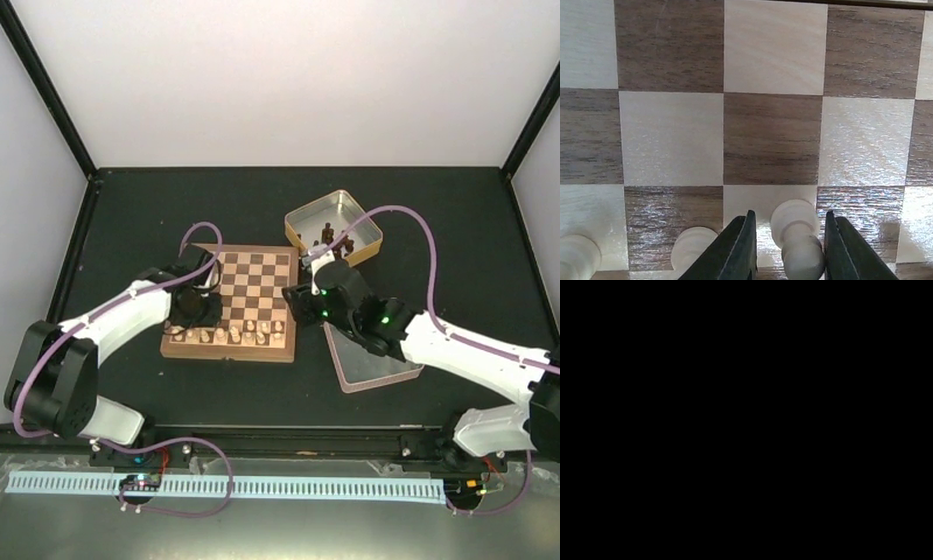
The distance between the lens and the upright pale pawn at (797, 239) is 3.5 inches.
